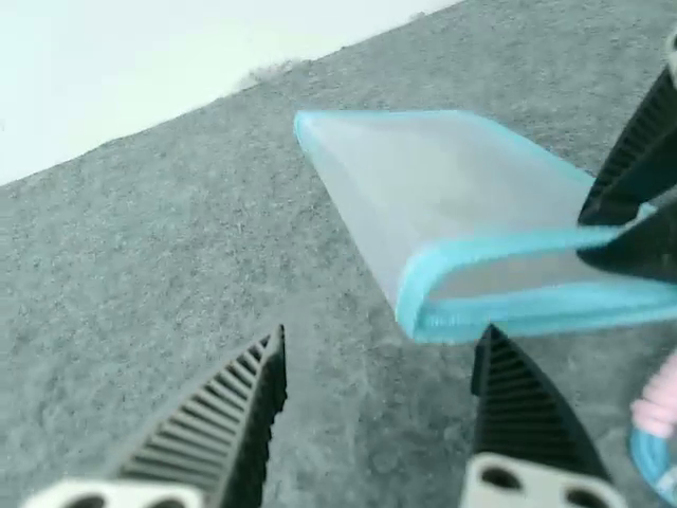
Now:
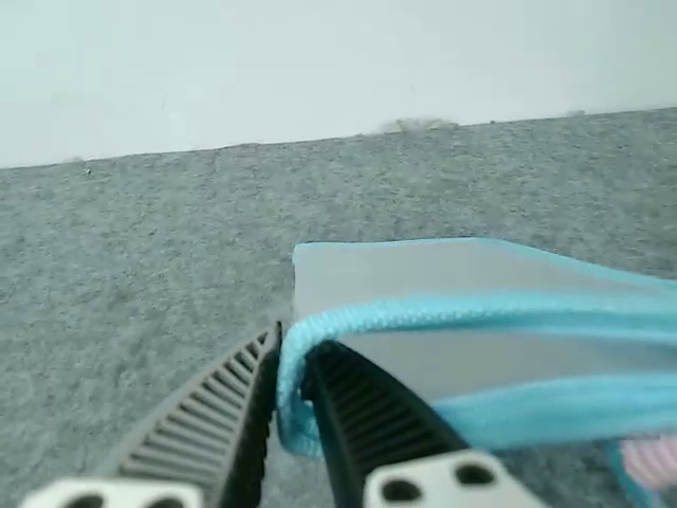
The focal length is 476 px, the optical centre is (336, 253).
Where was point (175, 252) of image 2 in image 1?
[65, 276]
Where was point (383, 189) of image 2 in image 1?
[253, 148]
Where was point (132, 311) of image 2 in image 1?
[38, 348]
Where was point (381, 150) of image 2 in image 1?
[243, 109]
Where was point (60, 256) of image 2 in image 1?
out of view
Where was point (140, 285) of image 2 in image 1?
[39, 320]
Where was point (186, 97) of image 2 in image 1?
[25, 115]
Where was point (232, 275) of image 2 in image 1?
[127, 281]
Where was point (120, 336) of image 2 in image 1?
[32, 376]
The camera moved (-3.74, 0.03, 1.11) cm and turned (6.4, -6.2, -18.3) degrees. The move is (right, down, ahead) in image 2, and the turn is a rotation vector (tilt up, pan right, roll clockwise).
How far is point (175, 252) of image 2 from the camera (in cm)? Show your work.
Same point in image 1: (65, 276)
Lens distortion: small
Corrected for the turn = (65, 276) rotated by (-6.4, 6.2, 18.3) degrees = (126, 252)
Disparity in x = 126 − 175 = -49 px
Pixels from centre = 126 − 336 = -210 px
Depth = (focal length × move right − pixels from centre × move ahead) / disparity = (476 × (-3.74) − (-210) × 1.11) / (-49) = (-1780.24 − (-233.1)) / (-49) = -1547.14 / (-49) = 31.6 cm
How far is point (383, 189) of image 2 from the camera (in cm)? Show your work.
Same point in image 1: (253, 148)
Lens distortion: small
Corrected for the turn = (253, 148) rotated by (-6.4, 6.2, 18.3) degrees = (333, 191)
Disparity in x = 333 − 383 = -50 px
Pixels from centre = 333 − 336 = -3 px
Depth = (focal length × move right − pixels from centre × move ahead) / disparity = (476 × (-3.74) − (-3) × 1.11) / (-50) = (-1780.24 − (-3.33)) / (-50) = -1776.91 / (-50) = 35.5 cm
